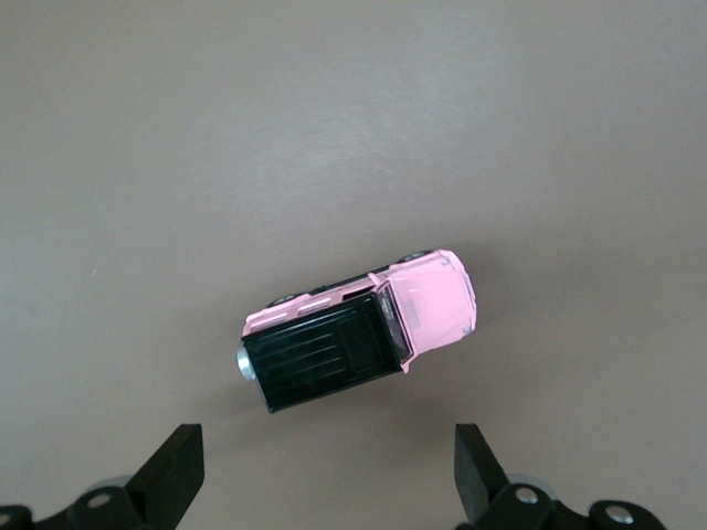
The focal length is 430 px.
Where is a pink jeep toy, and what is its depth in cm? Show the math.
Position in the image: (323, 341)
Endpoints: (240, 369), (472, 291)
Apparent size = √((472 - 240)² + (369 - 291)²) = 245 px
True size ≈ 12.9 cm
Distance = focal length × true size / apparent size = 430 × 12.9 / 245 = 22.6 cm
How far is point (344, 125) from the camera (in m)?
0.243
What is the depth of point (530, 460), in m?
0.269
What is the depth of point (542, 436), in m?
0.267
